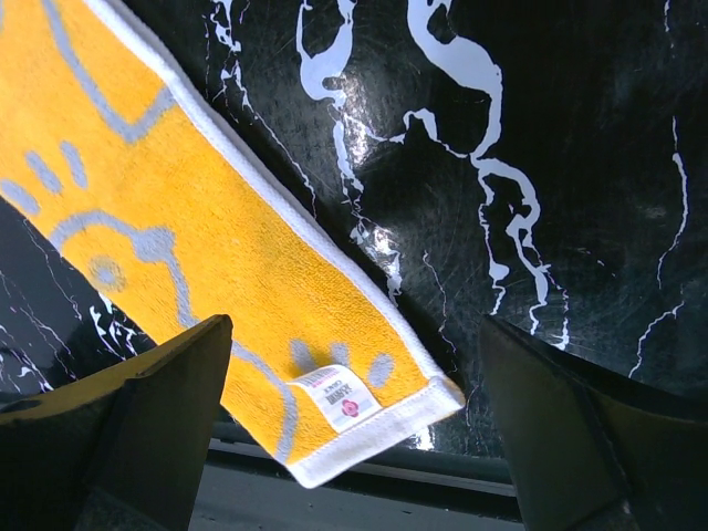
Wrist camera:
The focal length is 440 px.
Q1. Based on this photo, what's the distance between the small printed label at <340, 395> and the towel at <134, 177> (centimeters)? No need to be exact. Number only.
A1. 13

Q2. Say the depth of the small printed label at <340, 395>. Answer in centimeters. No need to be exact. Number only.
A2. 20

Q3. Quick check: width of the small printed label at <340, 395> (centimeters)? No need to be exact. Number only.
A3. 3

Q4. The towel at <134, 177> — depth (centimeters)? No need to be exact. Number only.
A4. 18

